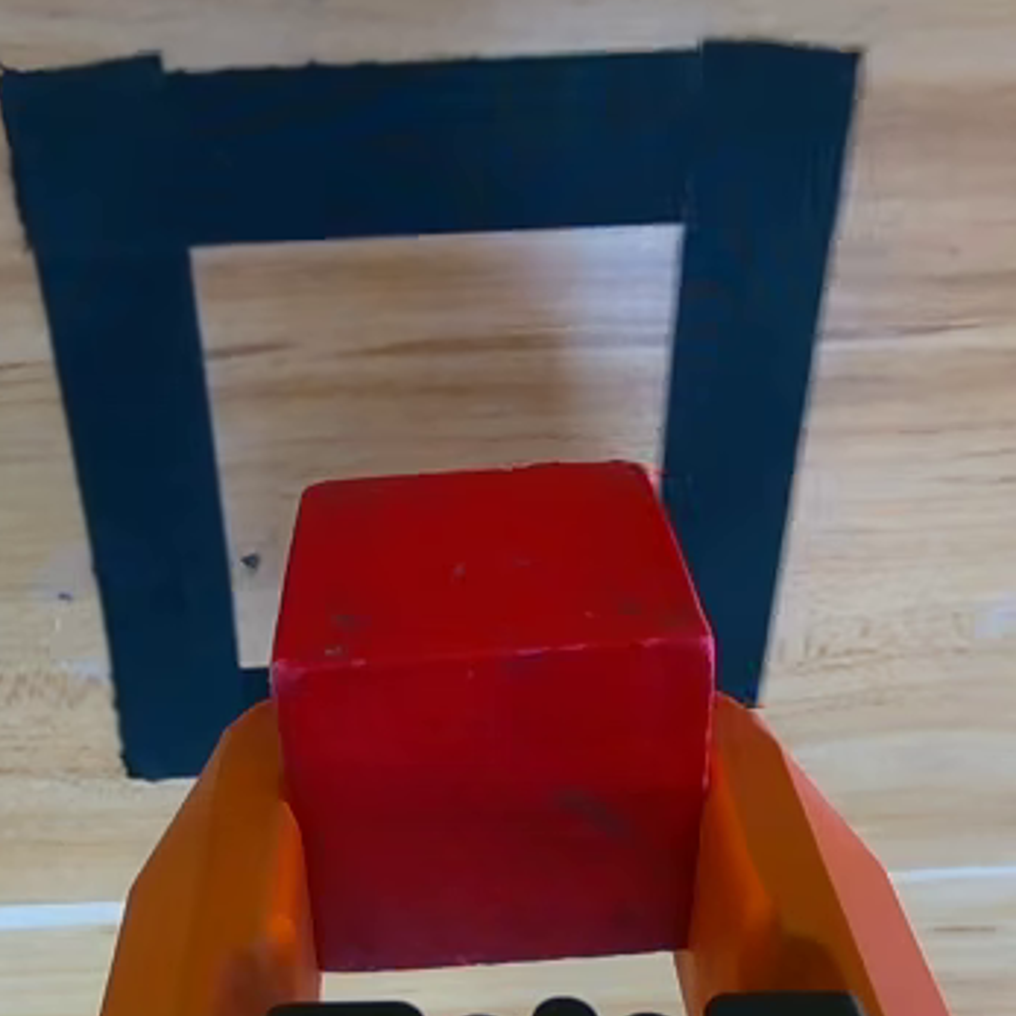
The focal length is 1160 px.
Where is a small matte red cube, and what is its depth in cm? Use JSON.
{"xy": [493, 639], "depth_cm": 11.0}
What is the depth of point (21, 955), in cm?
20.8
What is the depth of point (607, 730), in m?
0.113
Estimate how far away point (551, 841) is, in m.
0.119
